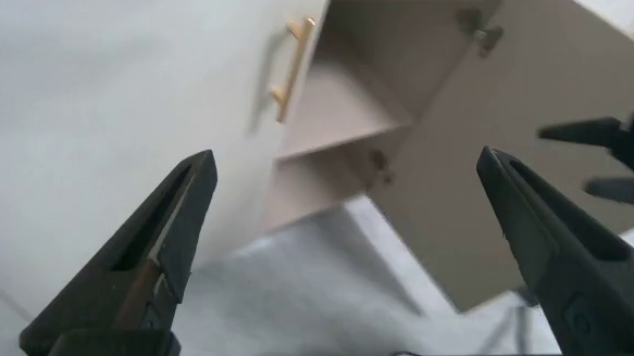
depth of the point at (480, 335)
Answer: approximately 104.0 cm
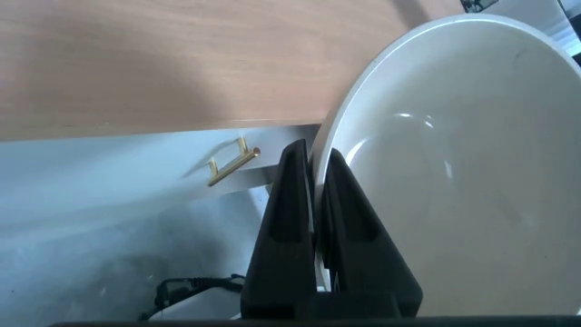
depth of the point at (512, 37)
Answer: approximately 11.9 cm
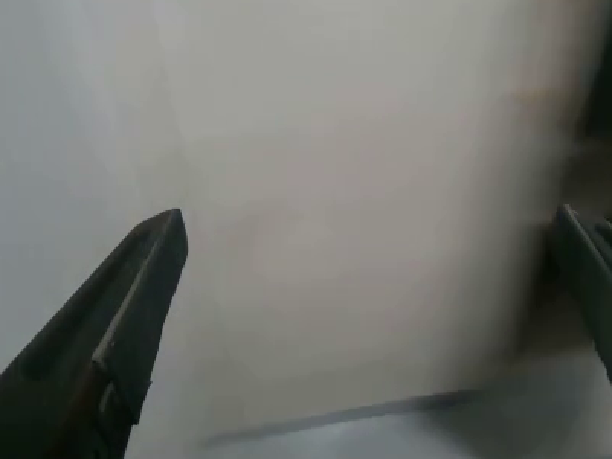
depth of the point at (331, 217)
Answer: approximately 48.3 cm
